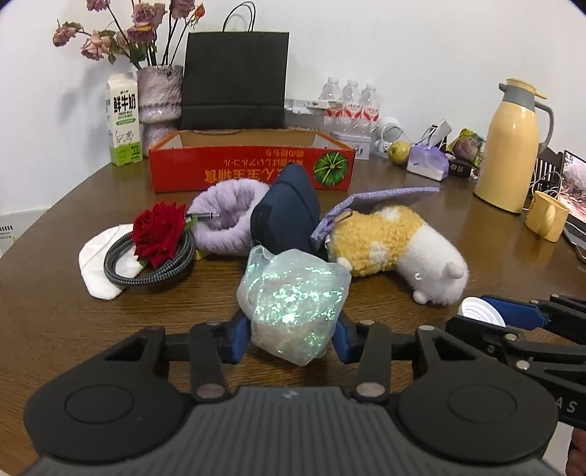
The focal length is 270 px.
Query: Which is further off, the navy pouch at x=286, y=216 or the flower vase at x=159, y=95? Use a full sentence.
Result: Of the navy pouch at x=286, y=216 and the flower vase at x=159, y=95, the camera is farther from the flower vase.
Query: Using depth, how far is the crinkled iridescent bag at x=293, y=296 from the brown table at x=73, y=319 in meters? Use a full sentence.
Result: The actual distance between the crinkled iridescent bag at x=293, y=296 and the brown table at x=73, y=319 is close to 0.184 m.
Query: What is the depth value of the black paper bag at x=234, y=80 in meters? Use a full sentence.
Result: The black paper bag at x=234, y=80 appears at a camera distance of 0.571 m.
Query: Quick one: the milk carton at x=123, y=121 or the crinkled iridescent bag at x=293, y=296, which is farther out from the camera? Use a full sentence.
Result: Of the crinkled iridescent bag at x=293, y=296 and the milk carton at x=123, y=121, the one sitting further away is the milk carton.
Query: From the camera, how far is the spot at x=80, y=218 in meters? Use a full sentence.
Result: The camera sees the spot at x=80, y=218 at a depth of 0.312 m.
